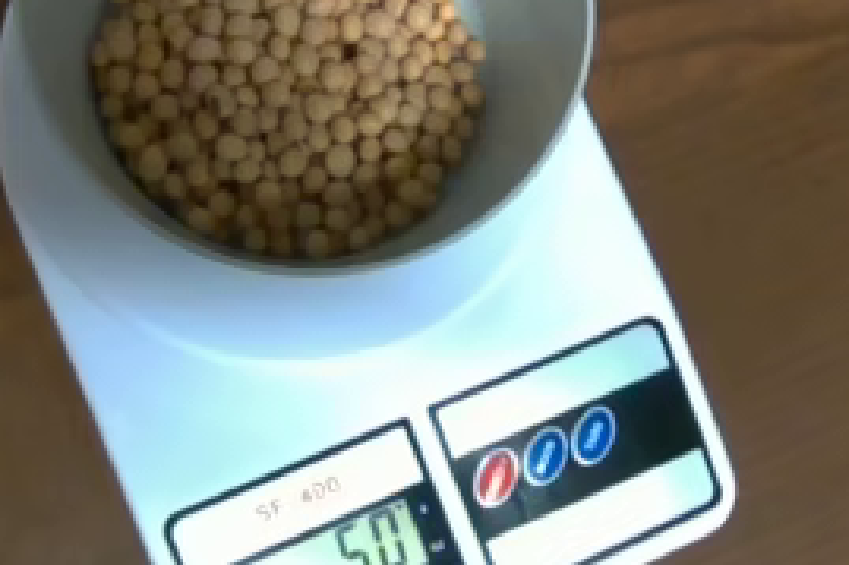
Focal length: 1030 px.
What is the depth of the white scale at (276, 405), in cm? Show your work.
Physical size ≈ 15.0 cm
Edge pixels: (88, 406), (619, 195)
Size in pixels = √((619 − 88)² + (406 − 195)²) = 571 px
Distance = focal length × physical size / size in pixels = 1030 × 15.0 / 571 = 27.1 cm
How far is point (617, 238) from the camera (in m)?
0.275
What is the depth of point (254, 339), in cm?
23.7
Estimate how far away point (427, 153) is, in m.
0.247
